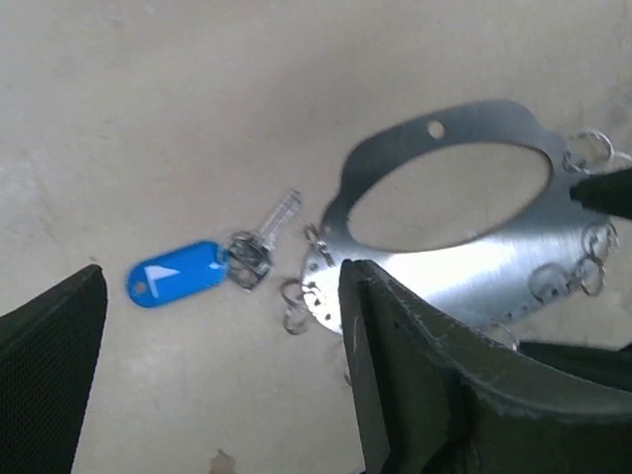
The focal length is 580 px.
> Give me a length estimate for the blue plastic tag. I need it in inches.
roughly 1.9 inches
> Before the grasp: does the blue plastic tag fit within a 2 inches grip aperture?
yes
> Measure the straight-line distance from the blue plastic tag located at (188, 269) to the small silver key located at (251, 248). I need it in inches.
roughly 1.2 inches
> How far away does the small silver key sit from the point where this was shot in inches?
roughly 10.9 inches
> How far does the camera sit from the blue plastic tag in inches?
roughly 10.5 inches
